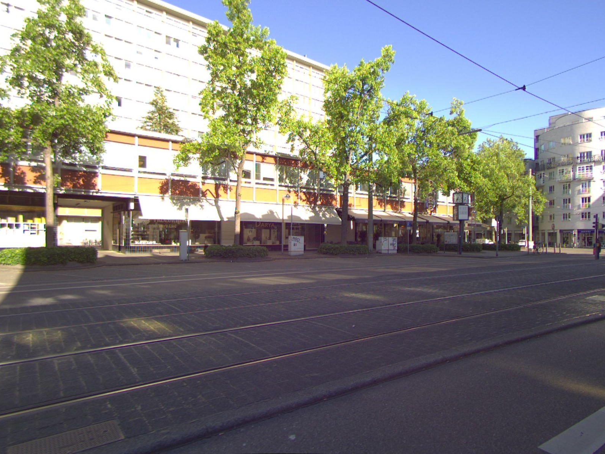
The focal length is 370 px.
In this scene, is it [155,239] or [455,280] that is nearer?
[455,280]

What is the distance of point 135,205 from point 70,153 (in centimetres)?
550

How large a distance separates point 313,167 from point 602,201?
68379 millimetres

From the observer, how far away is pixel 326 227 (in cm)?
3715

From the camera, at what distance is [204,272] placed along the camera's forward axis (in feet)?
50.1

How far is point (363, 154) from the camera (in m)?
31.0

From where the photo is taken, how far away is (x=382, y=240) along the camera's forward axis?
33.1m

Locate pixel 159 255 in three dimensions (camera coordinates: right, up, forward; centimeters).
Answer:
(-888, -169, 2274)

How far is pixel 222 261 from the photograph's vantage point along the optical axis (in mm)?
20549

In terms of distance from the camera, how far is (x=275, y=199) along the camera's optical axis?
1225 inches

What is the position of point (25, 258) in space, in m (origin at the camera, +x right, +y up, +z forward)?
(-12.12, -1.32, 15.71)

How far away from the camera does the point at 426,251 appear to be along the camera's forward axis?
33.6m

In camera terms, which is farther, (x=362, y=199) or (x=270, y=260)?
(x=362, y=199)

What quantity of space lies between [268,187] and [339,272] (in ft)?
56.1

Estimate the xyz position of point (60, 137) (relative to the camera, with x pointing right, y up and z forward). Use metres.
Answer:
(-13.16, 4.65, 19.67)

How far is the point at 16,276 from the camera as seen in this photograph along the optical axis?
12.9 meters

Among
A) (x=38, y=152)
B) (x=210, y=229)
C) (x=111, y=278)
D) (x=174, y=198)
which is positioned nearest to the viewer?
(x=111, y=278)

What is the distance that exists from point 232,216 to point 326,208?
33.7 feet

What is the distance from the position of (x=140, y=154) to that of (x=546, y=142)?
80.8 meters

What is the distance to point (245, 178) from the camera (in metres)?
29.6

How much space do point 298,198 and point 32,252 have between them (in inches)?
808

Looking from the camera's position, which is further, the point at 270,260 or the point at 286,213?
the point at 286,213

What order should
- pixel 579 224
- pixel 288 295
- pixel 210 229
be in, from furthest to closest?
pixel 579 224 → pixel 210 229 → pixel 288 295
